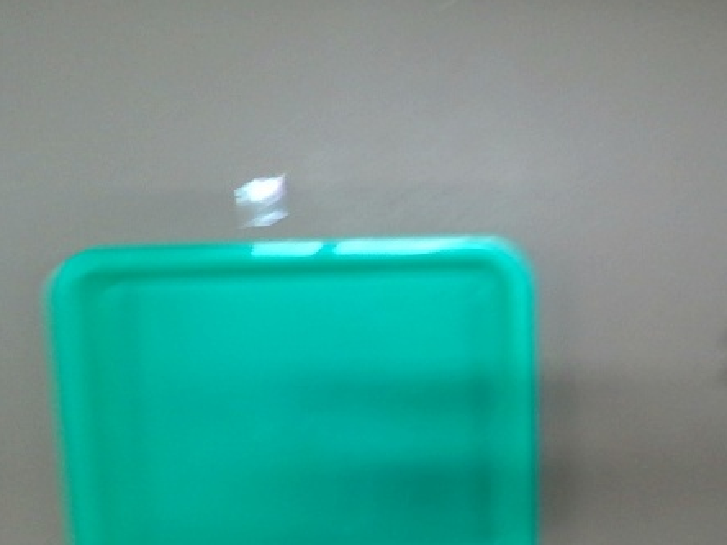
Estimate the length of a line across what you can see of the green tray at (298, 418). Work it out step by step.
Physical size ≈ 33.3 cm
Opposite edges: (61, 433), (536, 416)
Size in the image = √((536 − 61)² + (433 − 416)²) = 475 px
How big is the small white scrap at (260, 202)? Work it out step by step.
Physical size ≈ 3.4 cm
Opposite edges: (237, 206), (284, 198)
Size in the image = √((284 − 237)² + (206 − 198)²) = 48 px
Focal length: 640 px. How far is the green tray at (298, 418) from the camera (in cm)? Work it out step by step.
Depth = focal length × physical size / size in the image = 640 × 33.3 / 475 = 44.9 cm
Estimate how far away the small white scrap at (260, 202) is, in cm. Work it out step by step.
Depth = focal length × physical size / size in the image = 640 × 3.4 / 48 = 45.3 cm
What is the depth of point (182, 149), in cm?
44.4
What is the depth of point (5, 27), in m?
0.429
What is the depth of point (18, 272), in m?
0.455
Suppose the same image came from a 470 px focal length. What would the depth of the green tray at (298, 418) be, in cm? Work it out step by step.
Depth = focal length × physical size / size in the image = 470 × 33.3 / 475 = 32.9 cm
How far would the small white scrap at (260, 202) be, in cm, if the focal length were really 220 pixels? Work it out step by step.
Depth = focal length × physical size / size in the image = 220 × 3.4 / 48 = 15.6 cm
